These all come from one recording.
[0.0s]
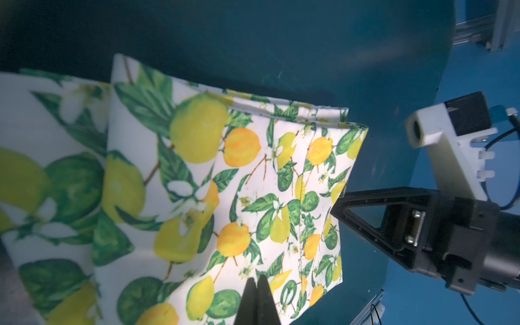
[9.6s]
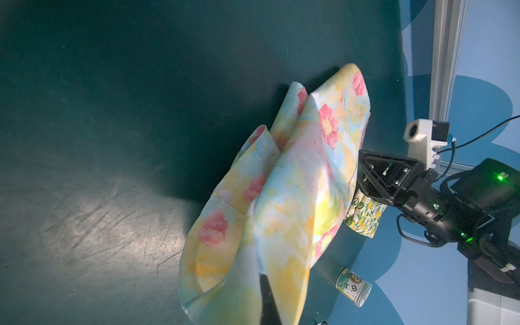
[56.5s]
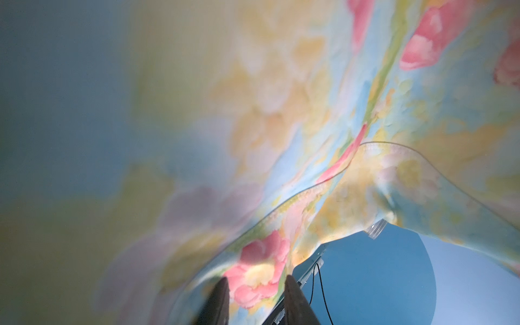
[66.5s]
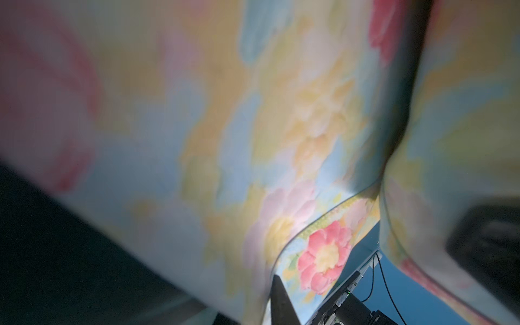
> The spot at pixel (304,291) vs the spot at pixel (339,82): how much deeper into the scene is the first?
Around 2.7 inches
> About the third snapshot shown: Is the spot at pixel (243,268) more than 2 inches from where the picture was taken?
Yes
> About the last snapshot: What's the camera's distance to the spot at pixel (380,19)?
Around 2.1 inches
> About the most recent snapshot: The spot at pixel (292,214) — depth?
Around 3.6 inches
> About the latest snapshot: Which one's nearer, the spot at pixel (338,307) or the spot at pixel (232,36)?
The spot at pixel (232,36)
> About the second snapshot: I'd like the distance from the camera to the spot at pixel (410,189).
Around 10.2 inches
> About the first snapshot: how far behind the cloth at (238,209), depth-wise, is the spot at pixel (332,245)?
Around 3.2 inches
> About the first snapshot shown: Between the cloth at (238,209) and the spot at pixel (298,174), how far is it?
Around 2.1 inches
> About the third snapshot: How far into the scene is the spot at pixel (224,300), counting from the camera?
Around 3.0 inches
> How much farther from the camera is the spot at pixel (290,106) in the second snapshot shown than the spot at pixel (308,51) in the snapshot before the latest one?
6.6 inches
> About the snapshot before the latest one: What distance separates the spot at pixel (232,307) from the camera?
Around 3.9 inches
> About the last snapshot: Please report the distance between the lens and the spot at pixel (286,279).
Around 4.3 inches
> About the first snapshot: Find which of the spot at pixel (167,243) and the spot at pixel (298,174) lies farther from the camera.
The spot at pixel (298,174)
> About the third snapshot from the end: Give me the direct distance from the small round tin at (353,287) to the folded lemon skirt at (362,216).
Around 10.9 inches
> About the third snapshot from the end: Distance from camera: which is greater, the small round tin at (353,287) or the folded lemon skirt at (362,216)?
The small round tin
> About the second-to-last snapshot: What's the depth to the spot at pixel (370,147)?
Around 5.9 inches
